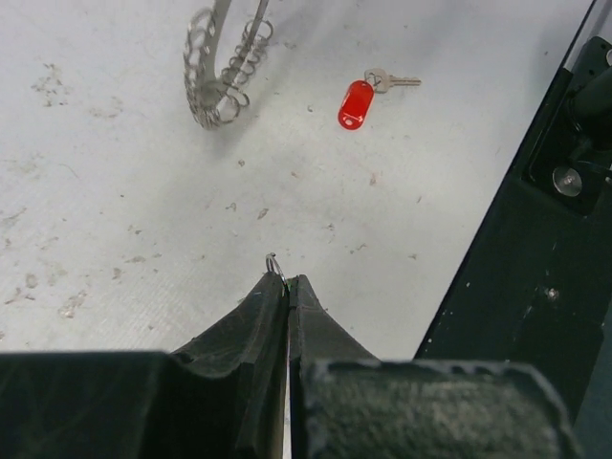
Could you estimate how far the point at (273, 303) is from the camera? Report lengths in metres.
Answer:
Maybe 0.110 m.
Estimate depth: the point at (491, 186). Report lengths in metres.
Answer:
Its depth is about 0.367 m.
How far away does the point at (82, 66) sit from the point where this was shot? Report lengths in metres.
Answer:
The depth is 0.326 m.
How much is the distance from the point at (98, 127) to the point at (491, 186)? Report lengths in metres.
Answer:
Roughly 0.330 m in a straight line.
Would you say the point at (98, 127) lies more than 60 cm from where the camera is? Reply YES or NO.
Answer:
NO
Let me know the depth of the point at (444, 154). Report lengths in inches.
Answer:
Somewhere near 14.4 in.
